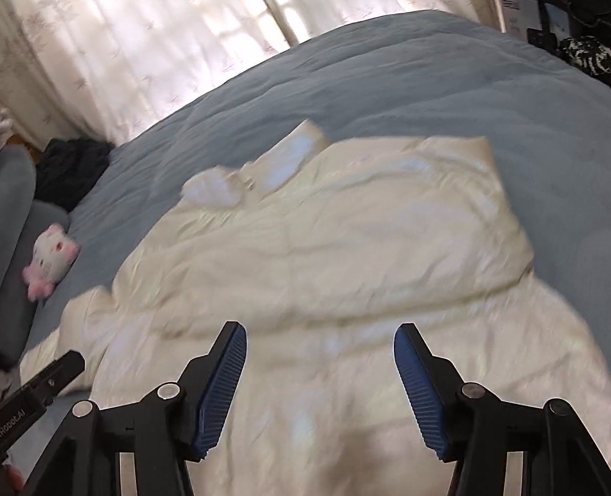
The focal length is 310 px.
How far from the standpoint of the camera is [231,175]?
532mm

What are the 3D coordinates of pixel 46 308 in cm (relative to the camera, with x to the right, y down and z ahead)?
(-83.4, 19.2, 73.5)

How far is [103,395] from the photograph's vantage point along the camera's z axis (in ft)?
1.06

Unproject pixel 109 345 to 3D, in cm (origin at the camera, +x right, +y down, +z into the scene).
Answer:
(-29.6, 14.7, 38.7)

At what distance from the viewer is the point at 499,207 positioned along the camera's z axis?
29.1 cm

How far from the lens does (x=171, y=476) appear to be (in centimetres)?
4.9

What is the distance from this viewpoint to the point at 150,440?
2.31 inches

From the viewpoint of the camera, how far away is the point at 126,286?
0.47m

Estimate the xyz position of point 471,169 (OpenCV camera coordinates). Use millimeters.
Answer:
(203, -96, 335)

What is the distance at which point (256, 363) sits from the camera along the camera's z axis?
29.5 cm

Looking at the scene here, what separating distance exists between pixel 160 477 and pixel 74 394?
537 millimetres

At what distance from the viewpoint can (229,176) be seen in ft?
1.75

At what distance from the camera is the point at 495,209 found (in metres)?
0.29
